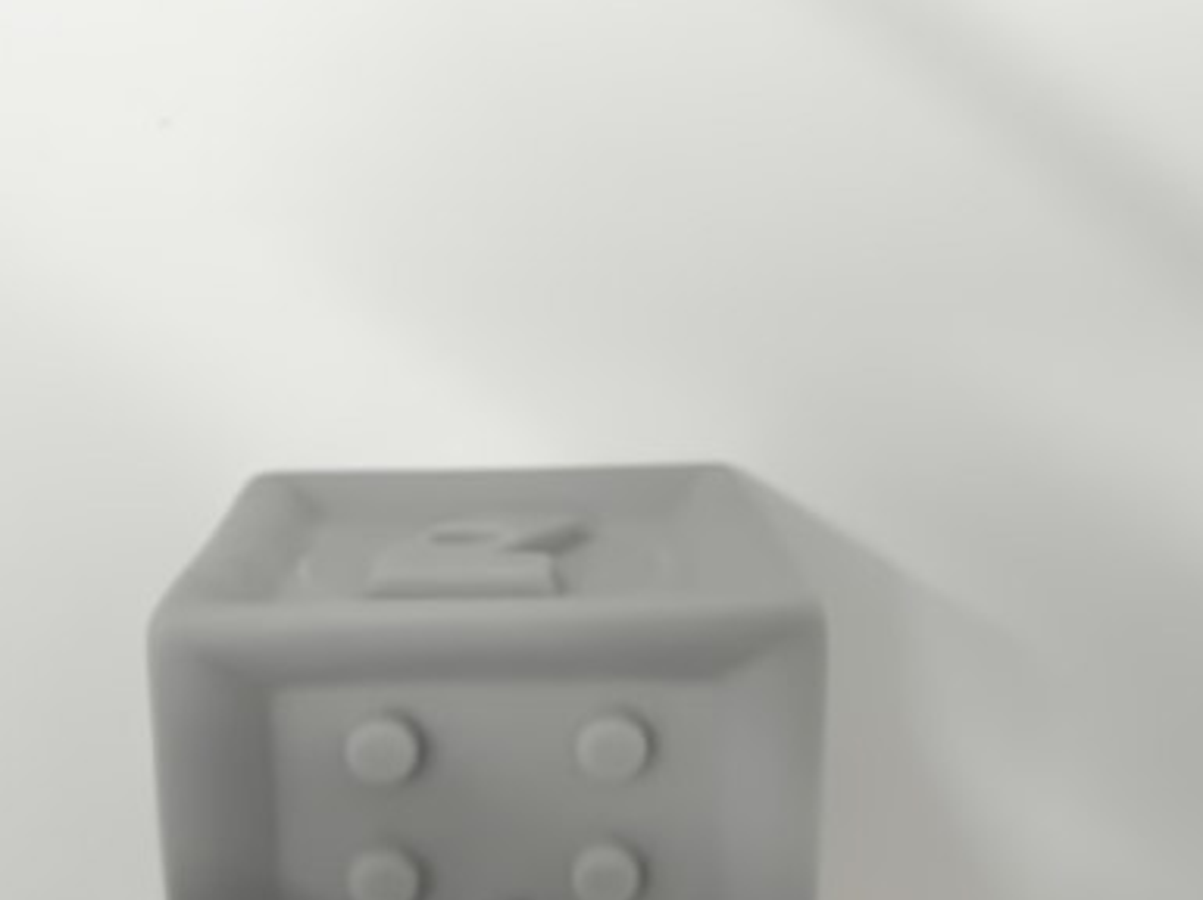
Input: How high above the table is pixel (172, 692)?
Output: ~5.3 cm
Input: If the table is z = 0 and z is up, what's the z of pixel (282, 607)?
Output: ~5.0 cm
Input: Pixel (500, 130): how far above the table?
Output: ~0.0 cm
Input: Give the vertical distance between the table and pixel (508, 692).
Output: ~5.0 cm
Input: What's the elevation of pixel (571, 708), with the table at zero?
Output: ~5.1 cm
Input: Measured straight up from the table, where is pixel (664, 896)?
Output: ~5.0 cm
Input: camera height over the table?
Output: ~17.4 cm
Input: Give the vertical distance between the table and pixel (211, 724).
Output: ~5.3 cm
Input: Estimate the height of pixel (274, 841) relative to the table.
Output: ~5.2 cm
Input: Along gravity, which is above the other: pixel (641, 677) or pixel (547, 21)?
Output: Pixel (641, 677)
